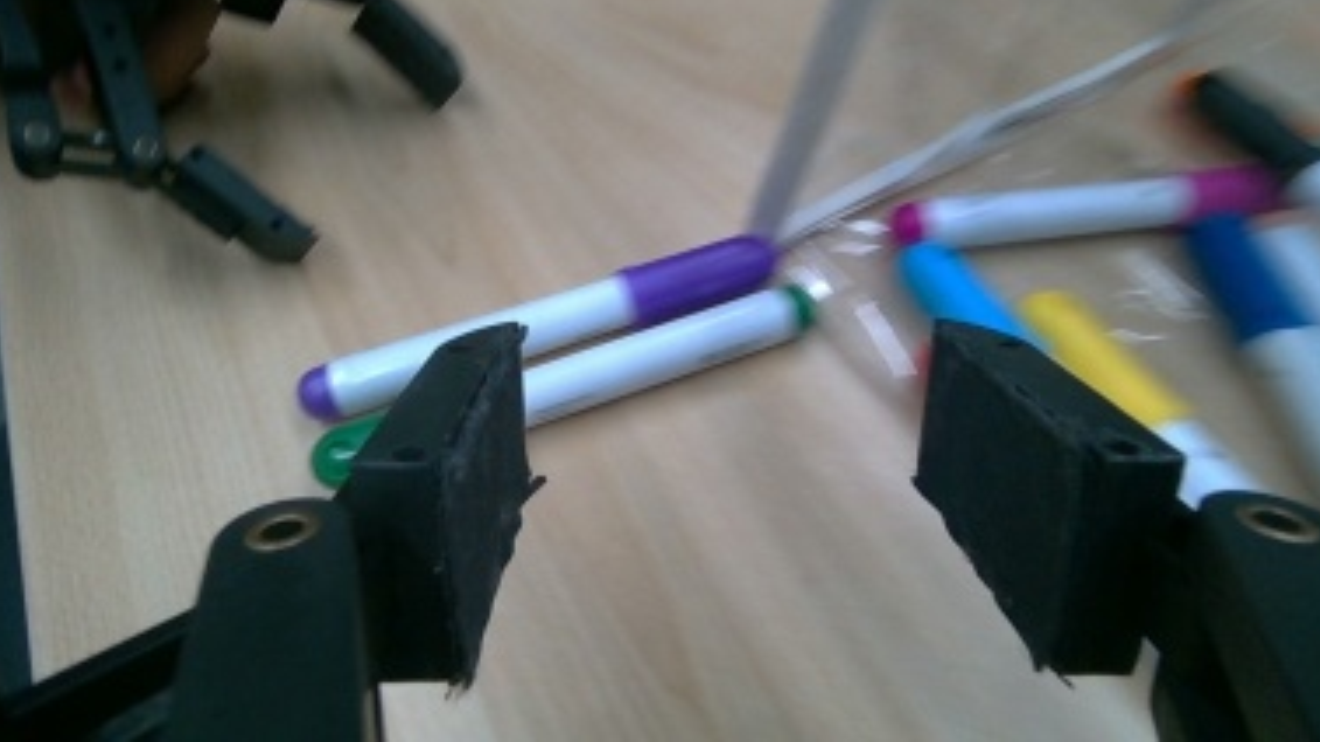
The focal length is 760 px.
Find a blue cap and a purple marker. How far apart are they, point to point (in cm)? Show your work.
Blue cap: pixel (1241, 278), depth ~ 20.9 cm
Purple marker: pixel (1150, 204), depth ~ 22.7 cm
Difference across the image ~ 2.7 cm
Depth difference = 22.7 - 20.9 = 1.8 cm
Distance = sqrt(difference across the image**2 + depth difference**2) = sqrt(2.7**2 + 1.8**2) = 3.2 cm
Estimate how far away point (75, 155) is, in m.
0.20
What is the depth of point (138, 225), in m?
0.25
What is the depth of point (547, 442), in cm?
19.8
